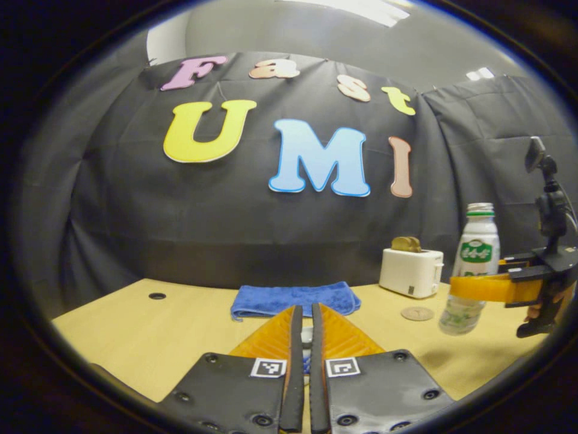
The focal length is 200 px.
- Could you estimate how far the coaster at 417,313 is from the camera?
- 0.380 m
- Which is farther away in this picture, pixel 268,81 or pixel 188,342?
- pixel 268,81
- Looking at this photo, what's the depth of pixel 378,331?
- 0.338 m
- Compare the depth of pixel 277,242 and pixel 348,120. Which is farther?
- pixel 348,120
